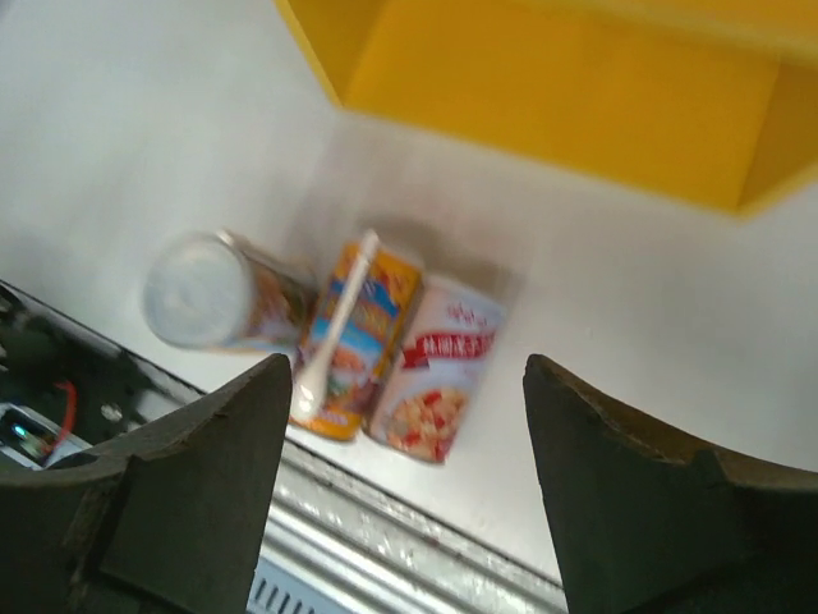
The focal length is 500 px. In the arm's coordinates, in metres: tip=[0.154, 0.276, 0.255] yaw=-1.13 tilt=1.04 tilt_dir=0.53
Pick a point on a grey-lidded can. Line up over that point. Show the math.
Grey-lidded can: at (217, 293)
Going straight down, the gripper lands at: (448, 370)
Offset right in the image: about -0.122 m
Offset up in the image: about 0.041 m
Image right, in the arm's axes = (cos(yaw), sin(yaw)) = (cos(-1.13), sin(-1.13)) = (0.427, -0.904)
Image up, in the arm's axes = (-sin(yaw), cos(yaw)) = (0.904, 0.427)
Move = offset right * image right + offset up * image up = -0.122 * (0.427, -0.904) + 0.041 * (0.904, 0.427) = (-0.015, 0.128) m
Target = tip + move = (0.154, 0.276) + (-0.015, 0.128) = (0.139, 0.404) m
Distance to move = sqrt((-0.015)^2 + 0.128^2) = 0.129 m
Lined up to begin with (within 0.02 m)? 0.129 >= 0.02, so no
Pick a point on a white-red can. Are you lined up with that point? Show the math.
White-red can: at (416, 418)
Going straight down, the gripper lands at: (448, 370)
Offset right in the image: about -0.022 m
Offset up in the image: about -0.032 m
Image right, in the arm's axes = (cos(yaw), sin(yaw)) = (cos(-1.13), sin(-1.13)) = (0.427, -0.904)
Image up, in the arm's axes = (-sin(yaw), cos(yaw)) = (0.904, 0.427)
Move = offset right * image right + offset up * image up = -0.022 * (0.427, -0.904) + (-0.032) * (0.904, 0.427) = (-0.038, 0.006) m
Target = tip + move = (0.154, 0.276) + (-0.038, 0.006) = (0.116, 0.282) m
Distance to move = sqrt((-0.038)^2 + 0.006^2) = 0.038 m
Lined up (within 0.02 m)? 0.038 >= 0.02, so no
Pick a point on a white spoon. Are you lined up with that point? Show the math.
White spoon: at (311, 383)
Going straight down, the gripper lands at: (448, 370)
Offset right in the image: about -0.092 m
Offset up in the image: about -0.009 m
Image right, in the arm's axes = (cos(yaw), sin(yaw)) = (cos(-1.13), sin(-1.13)) = (0.427, -0.904)
Image up, in the arm's axes = (-sin(yaw), cos(yaw)) = (0.904, 0.427)
Move = offset right * image right + offset up * image up = -0.092 * (0.427, -0.904) + (-0.009) * (0.904, 0.427) = (-0.047, 0.079) m
Target = tip + move = (0.154, 0.276) + (-0.047, 0.079) = (0.107, 0.355) m
Distance to move = sqrt((-0.047)^2 + 0.079^2) = 0.092 m
Lined up (within 0.02 m)? 0.092 >= 0.02, so no
